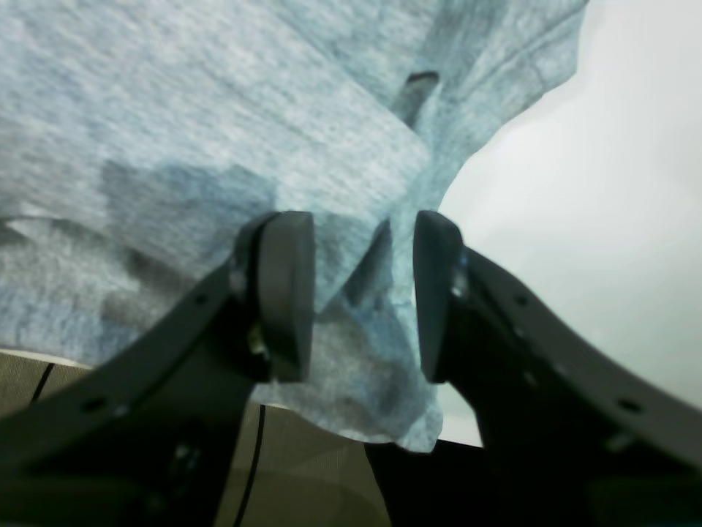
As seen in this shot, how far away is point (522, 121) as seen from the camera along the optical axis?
5.70 inches

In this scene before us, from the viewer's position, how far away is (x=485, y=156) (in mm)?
148

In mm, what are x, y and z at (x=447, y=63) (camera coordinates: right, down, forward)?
(29, -60, 119)

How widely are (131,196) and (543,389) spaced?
0.111m

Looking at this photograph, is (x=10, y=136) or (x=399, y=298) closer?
(x=10, y=136)

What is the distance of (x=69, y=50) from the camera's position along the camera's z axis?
0.103 m

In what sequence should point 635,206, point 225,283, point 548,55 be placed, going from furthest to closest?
point 635,206 → point 548,55 → point 225,283

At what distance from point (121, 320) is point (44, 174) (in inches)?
1.86

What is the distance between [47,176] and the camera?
4.30 inches

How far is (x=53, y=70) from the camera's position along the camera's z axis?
10.3cm

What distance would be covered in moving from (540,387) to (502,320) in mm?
13

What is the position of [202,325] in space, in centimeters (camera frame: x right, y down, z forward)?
(-2.7, 1.1, 7.5)

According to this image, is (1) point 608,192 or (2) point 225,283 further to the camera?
(1) point 608,192

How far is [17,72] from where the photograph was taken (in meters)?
0.102

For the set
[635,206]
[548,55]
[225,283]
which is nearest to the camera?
[225,283]

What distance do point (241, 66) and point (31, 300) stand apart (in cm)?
9.3

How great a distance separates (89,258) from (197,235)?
0.033 m

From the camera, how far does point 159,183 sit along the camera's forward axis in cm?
11.4

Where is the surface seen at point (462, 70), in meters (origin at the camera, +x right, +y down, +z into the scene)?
(0.034, -0.059, 0.119)

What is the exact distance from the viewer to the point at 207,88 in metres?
0.111

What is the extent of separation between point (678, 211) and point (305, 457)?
0.912m

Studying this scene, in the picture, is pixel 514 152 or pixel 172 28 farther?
pixel 514 152

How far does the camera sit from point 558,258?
0.564 ft
